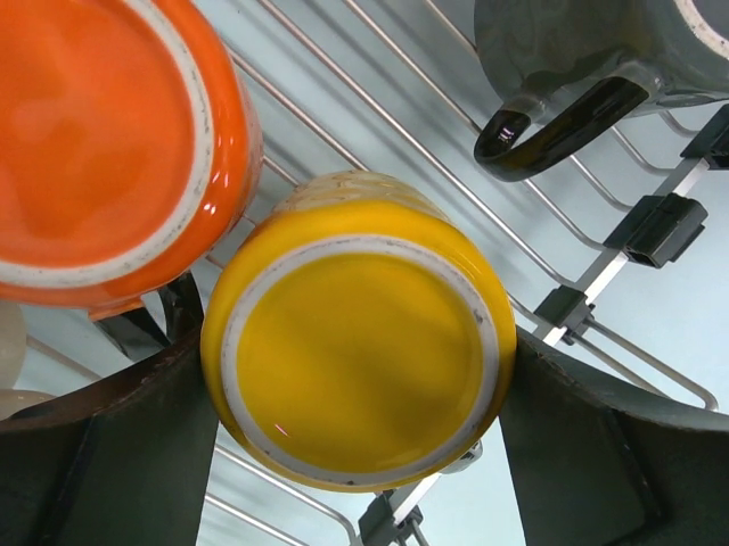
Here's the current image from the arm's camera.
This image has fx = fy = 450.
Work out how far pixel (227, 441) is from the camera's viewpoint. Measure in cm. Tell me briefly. 24.8 centimetres, roughly.
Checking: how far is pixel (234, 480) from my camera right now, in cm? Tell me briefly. Maybe 25.4 centimetres.
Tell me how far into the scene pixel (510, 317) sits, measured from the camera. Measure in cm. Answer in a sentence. It's 11.3 centimetres away.
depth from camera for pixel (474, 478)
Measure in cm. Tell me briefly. 29.0 centimetres from the camera.
